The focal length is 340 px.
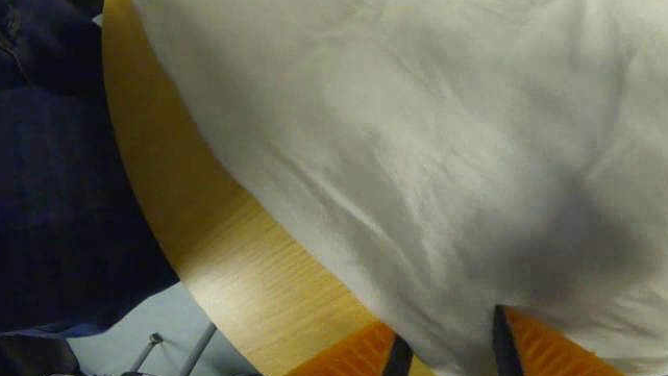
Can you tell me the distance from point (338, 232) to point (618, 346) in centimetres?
15.0

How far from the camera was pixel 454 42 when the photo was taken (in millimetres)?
111

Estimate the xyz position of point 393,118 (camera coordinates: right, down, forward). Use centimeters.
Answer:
(2.2, -3.1, 12.5)

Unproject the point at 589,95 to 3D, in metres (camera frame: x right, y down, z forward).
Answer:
(0.096, -0.042, 0.097)

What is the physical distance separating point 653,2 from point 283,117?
181 millimetres

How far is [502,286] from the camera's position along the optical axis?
0.120 m

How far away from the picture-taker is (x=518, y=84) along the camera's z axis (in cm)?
10.7

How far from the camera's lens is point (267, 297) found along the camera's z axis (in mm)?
165

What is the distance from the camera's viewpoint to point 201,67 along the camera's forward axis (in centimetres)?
15.6

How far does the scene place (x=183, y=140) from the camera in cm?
16.8

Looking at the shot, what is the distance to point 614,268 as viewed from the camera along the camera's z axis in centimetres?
10.1

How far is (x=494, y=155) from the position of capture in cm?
11.4

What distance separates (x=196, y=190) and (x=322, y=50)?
10.1cm

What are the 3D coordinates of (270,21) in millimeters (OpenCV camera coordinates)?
(-36, -85, 138)

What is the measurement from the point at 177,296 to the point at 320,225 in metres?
0.895

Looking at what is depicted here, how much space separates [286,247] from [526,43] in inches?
5.65

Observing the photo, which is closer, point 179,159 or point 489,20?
point 489,20

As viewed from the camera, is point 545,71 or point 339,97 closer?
point 545,71

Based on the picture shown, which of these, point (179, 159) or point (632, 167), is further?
point (179, 159)

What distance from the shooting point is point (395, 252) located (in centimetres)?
13.5

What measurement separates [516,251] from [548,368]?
0.057m
